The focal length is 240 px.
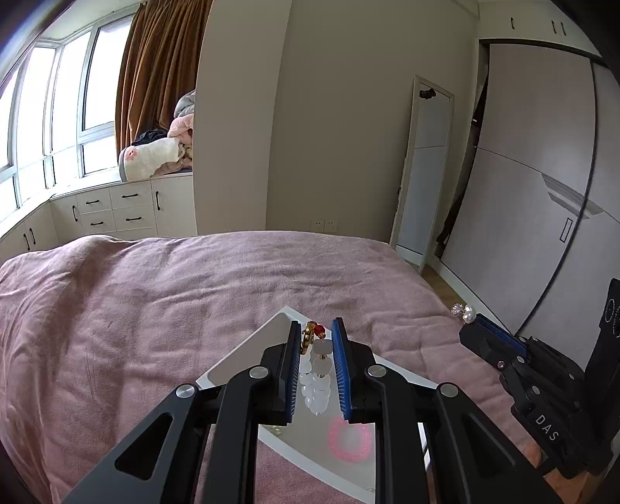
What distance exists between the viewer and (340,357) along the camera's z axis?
88mm

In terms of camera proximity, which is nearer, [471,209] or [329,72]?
[329,72]

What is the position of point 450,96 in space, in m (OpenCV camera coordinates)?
(0.932, -1.161, 1.095)

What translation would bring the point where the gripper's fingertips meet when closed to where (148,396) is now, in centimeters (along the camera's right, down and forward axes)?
(-25.9, 17.0, 13.8)

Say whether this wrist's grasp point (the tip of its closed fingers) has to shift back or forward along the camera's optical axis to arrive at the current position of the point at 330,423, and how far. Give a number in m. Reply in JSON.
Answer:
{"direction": "forward", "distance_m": 0.169}

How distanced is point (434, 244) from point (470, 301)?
55.1 cm

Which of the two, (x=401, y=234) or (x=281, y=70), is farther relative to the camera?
(x=401, y=234)

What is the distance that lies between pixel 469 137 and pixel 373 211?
0.991 metres

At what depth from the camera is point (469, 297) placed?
4.785ft

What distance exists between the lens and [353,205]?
138.0 cm

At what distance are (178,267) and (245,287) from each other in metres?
0.204

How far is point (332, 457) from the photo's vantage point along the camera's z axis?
25.4 cm

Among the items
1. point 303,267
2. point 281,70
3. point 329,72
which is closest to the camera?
point 303,267

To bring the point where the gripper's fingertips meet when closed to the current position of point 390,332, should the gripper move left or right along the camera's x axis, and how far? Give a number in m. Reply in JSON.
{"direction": "right", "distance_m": 0.157}

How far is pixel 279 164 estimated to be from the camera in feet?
3.685

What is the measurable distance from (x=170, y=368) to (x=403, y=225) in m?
1.602

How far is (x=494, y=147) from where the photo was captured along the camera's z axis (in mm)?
1086

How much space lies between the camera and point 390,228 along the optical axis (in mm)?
1548

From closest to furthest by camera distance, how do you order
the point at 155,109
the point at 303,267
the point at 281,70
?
1. the point at 303,267
2. the point at 281,70
3. the point at 155,109

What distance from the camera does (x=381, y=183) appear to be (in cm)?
134.5

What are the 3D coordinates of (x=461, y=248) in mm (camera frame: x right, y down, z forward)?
(1117, -145, 1535)

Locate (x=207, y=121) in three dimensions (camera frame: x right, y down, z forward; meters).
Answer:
(-0.473, -0.657, 0.852)

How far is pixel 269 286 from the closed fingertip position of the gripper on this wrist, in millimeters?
400

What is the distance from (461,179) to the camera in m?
1.439

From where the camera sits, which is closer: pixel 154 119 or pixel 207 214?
pixel 207 214

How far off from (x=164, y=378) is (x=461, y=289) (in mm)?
1834

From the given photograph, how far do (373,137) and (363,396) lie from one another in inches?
54.68
